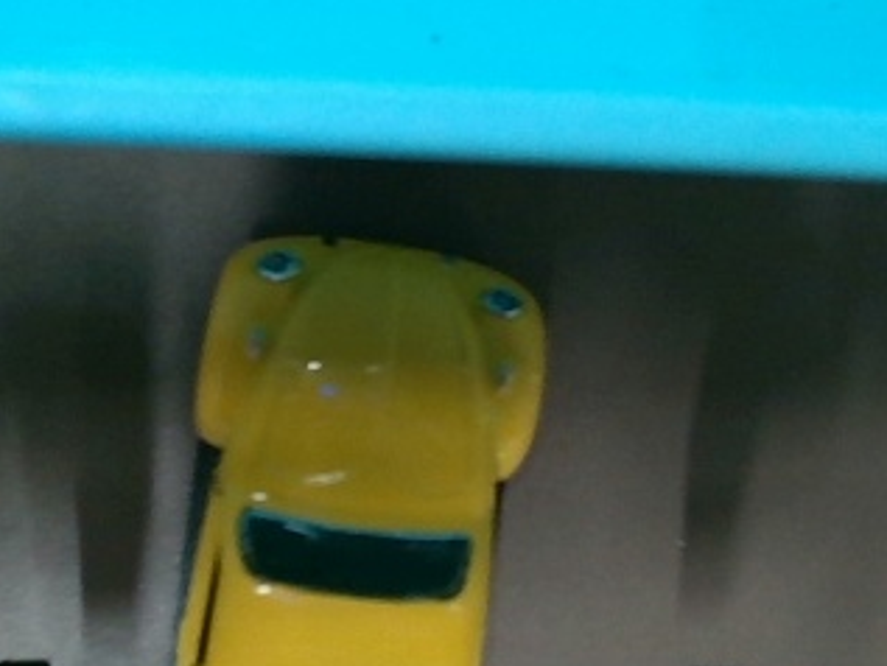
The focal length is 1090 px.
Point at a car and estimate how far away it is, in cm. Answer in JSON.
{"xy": [339, 589], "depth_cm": 13.4}
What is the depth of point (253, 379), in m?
0.145
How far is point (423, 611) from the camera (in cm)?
13.5
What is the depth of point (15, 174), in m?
0.161
